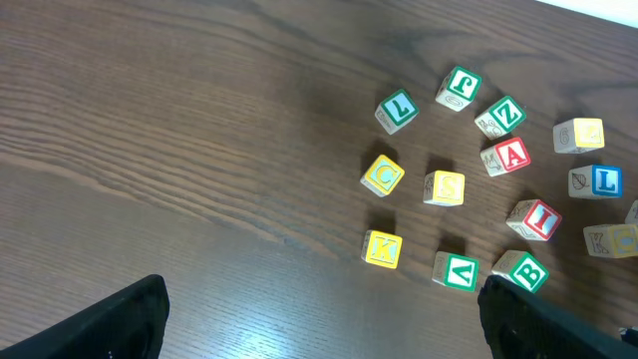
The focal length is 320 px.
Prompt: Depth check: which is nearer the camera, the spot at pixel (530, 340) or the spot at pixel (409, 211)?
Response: spot at pixel (530, 340)

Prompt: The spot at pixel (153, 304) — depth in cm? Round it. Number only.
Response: 9

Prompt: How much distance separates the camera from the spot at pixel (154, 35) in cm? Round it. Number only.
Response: 36

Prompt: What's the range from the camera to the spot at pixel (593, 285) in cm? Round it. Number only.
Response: 33

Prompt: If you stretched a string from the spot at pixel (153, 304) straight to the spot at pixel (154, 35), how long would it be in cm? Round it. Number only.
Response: 36

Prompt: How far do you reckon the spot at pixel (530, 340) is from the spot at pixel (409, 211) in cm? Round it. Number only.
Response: 27

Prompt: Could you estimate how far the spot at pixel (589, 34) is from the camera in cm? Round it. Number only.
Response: 38

